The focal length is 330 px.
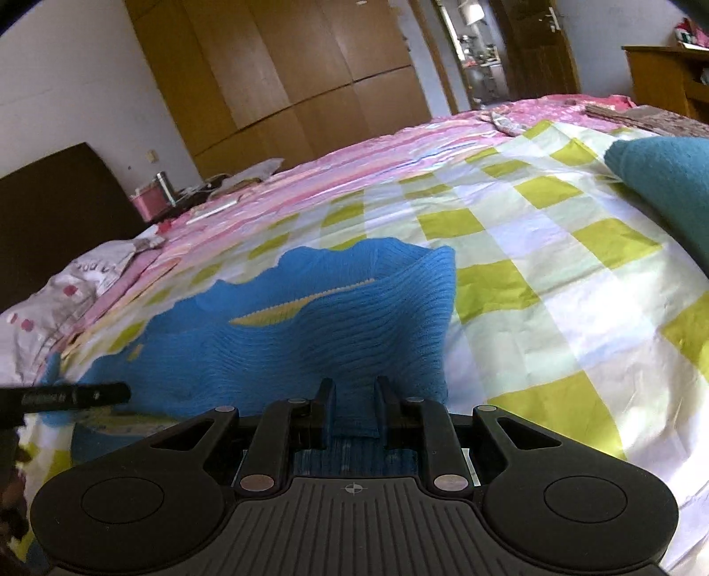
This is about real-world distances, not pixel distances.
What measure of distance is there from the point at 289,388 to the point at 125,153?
2.002 m

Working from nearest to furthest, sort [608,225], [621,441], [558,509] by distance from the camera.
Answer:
[558,509], [621,441], [608,225]

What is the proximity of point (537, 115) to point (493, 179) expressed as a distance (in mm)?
572

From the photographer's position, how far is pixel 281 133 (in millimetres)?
1990

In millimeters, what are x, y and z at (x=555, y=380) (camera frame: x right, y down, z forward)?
(99, 36, 139)

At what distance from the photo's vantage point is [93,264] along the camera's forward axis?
0.712m

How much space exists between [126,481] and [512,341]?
0.595 ft

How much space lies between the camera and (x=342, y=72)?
5.759 feet

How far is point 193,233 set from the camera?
903 millimetres

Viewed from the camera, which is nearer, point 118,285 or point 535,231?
point 535,231

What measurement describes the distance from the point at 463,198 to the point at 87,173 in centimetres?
157.9

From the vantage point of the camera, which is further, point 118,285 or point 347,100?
point 347,100

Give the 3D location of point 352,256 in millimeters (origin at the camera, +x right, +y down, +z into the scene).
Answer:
(-3, -44, 287)

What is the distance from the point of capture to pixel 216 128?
1947 mm

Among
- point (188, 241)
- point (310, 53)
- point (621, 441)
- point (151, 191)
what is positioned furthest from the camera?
point (310, 53)

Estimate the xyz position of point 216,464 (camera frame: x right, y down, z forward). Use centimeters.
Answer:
(-3.2, 3.6, 6.5)

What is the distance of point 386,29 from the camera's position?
1.574 m

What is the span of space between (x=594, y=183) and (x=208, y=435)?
390mm

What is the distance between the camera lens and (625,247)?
6.92 inches

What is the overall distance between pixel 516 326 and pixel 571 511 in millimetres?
148

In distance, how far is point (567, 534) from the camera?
0.122 ft

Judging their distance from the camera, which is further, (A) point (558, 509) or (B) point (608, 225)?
(B) point (608, 225)

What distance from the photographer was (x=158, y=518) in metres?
0.042
